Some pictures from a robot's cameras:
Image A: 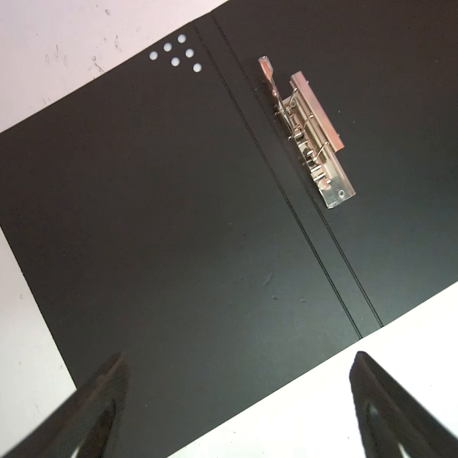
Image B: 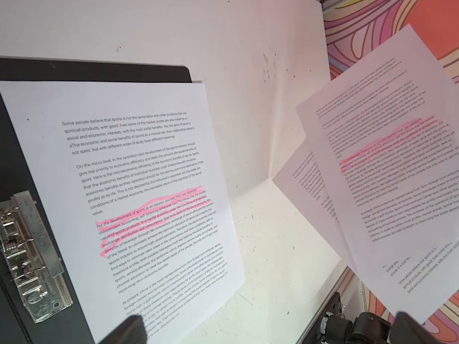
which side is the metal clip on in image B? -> left
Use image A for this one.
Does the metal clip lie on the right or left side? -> right
